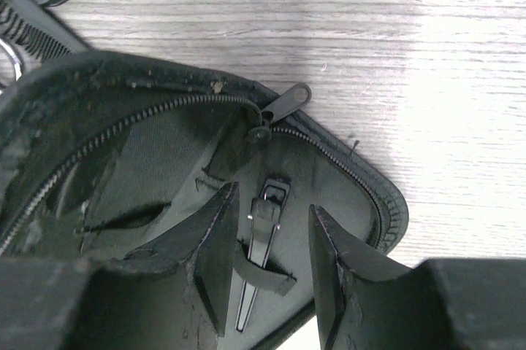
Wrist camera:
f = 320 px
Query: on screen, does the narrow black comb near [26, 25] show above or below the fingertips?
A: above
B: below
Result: A: above
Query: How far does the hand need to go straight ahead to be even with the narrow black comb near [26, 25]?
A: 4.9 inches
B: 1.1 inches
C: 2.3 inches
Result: C: 2.3 inches
